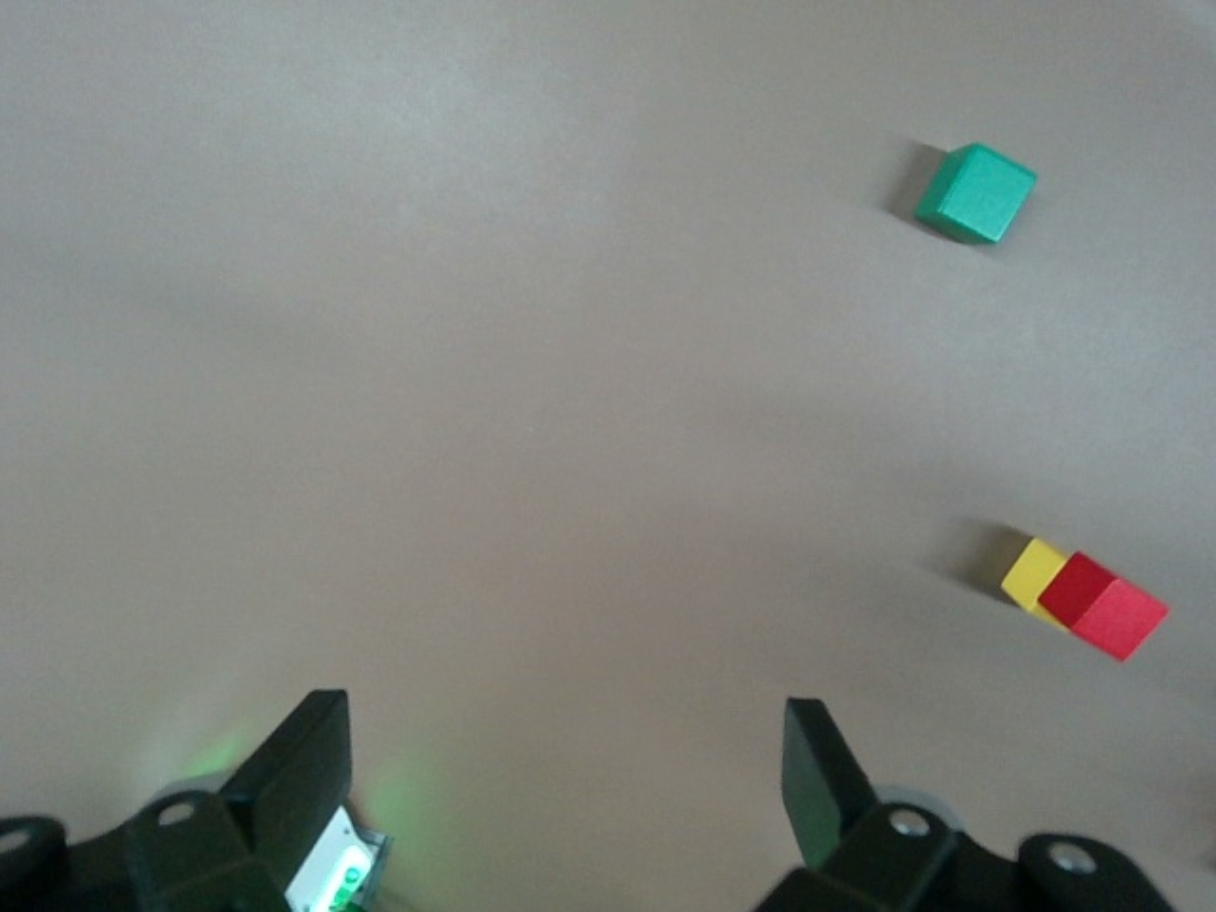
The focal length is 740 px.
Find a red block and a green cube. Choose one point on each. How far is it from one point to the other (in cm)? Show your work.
Red block: at (1102, 608), depth: about 50.8 cm
Green cube: at (977, 192), depth: about 49.0 cm
Difference across the image: about 29.9 cm
Depth difference = 50.8 - 49.0 = 1.8 cm
Straight-line distance = sqrt(difference across the image^2 + depth difference^2) = sqrt(29.9^2 + 1.8^2) = 30.0 cm
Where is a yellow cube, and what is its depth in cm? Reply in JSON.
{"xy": [1034, 574], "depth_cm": 58.3}
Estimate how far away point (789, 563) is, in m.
0.61
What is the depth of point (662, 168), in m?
0.54
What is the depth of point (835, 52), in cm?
51.3
